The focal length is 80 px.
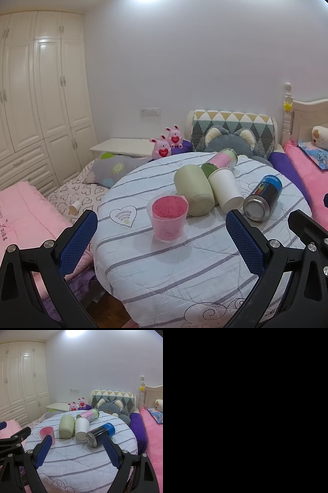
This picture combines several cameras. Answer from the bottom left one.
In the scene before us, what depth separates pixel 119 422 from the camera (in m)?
0.425

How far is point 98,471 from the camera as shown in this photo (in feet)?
0.565

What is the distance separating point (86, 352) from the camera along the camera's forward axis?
1153mm

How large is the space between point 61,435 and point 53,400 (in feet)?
6.429

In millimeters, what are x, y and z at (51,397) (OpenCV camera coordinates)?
(-870, -419, 2110)

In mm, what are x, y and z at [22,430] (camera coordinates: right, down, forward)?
(-108, 33, 109)

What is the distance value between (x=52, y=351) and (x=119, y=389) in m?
1.919

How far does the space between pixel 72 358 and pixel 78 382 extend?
0.577 m

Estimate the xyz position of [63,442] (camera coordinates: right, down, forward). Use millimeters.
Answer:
(-75, 132, 306)

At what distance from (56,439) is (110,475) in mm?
269

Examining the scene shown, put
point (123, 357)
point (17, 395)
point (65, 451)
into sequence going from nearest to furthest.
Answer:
1. point (65, 451)
2. point (123, 357)
3. point (17, 395)

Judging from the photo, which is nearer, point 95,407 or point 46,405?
point 95,407

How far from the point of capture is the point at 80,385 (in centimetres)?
149.9

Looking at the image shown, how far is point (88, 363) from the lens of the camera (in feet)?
4.033

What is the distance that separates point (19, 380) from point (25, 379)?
0.171m

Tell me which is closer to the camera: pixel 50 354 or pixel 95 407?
pixel 95 407

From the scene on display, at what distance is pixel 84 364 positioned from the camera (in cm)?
127.5

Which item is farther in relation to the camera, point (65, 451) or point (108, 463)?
point (65, 451)

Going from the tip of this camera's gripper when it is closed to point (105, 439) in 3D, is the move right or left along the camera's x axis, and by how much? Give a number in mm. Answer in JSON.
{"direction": "right", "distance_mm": 41}

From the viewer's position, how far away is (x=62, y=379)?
167.2 cm

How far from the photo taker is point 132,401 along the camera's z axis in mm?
918

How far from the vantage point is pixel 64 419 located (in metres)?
0.362

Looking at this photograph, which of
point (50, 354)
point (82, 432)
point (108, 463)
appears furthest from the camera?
point (50, 354)

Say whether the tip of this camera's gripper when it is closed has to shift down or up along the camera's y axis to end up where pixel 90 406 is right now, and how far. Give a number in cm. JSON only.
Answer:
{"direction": "up", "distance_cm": 12.8}

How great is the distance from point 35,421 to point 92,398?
1233 mm

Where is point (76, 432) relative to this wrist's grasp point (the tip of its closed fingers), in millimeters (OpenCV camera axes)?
(-13, 42, 176)

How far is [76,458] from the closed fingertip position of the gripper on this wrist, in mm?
151
